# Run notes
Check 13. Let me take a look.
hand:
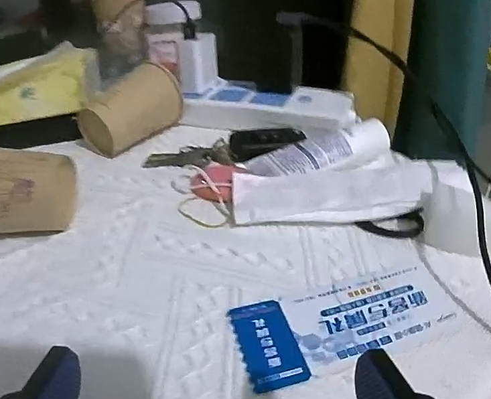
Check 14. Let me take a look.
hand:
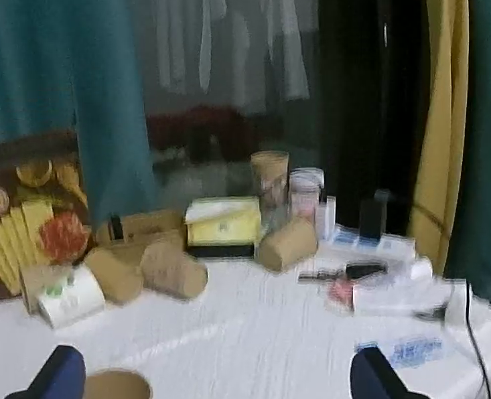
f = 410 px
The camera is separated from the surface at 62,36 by 62.1 cm.
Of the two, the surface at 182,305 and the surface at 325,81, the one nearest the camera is the surface at 182,305.
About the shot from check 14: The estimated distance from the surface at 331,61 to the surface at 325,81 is 7.6 cm.
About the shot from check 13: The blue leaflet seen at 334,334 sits 19.9 cm from the camera.
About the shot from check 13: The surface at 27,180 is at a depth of 24.8 cm.
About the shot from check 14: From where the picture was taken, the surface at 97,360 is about 45.8 cm away.
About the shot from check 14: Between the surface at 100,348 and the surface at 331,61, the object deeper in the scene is the surface at 331,61.
